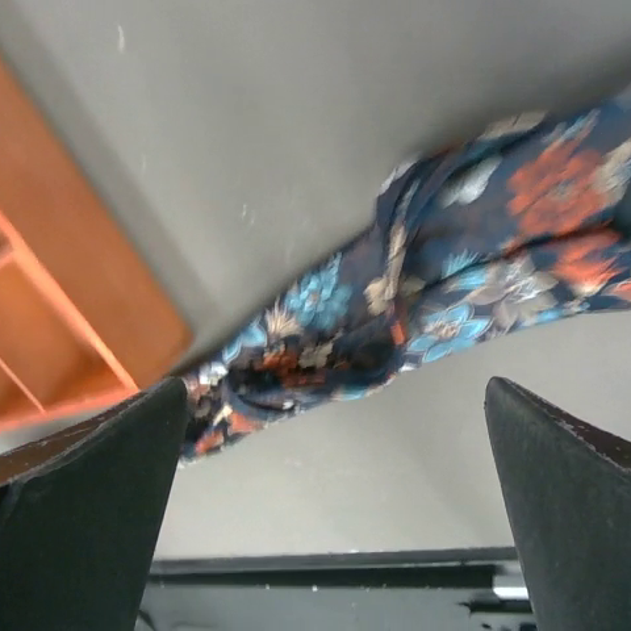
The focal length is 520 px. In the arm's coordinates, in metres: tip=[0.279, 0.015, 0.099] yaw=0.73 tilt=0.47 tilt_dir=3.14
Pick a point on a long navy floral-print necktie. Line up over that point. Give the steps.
Long navy floral-print necktie: pixel (625, 204)
Going straight down, the gripper lands at: (406, 271)
Offset right in the image ≈ 0.071 m
Offset up in the image ≈ 0.042 m
Image right, in the arm's axes = (cos(yaw), sin(yaw)) = (cos(0.73), sin(0.73)) = (0.745, 0.667)
Image up, in the arm's axes = (-sin(yaw), cos(yaw)) = (-0.667, 0.745)
Move = offset right × image right + offset up × image up = 0.071 × (0.745, 0.667) + 0.042 × (-0.667, 0.745) = (0.025, 0.079) m
New position = tip + move = (0.279, 0.015) + (0.025, 0.079) = (0.304, 0.094) m
Distance to move = √(0.025² + 0.079²) = 0.083 m
Lined up to begin with (within 0.02 m)? 0.083 ≥ 0.02, so no
